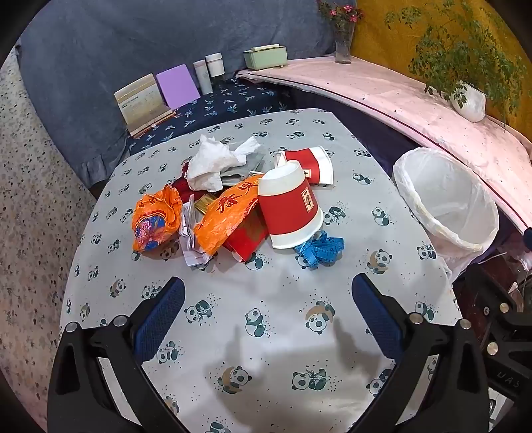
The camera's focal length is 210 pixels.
> How much jaw opening does the blue tape measure at (321, 250) require, in mm? Use a full sentence.
The blue tape measure at (321, 250) has a width of 54 mm.
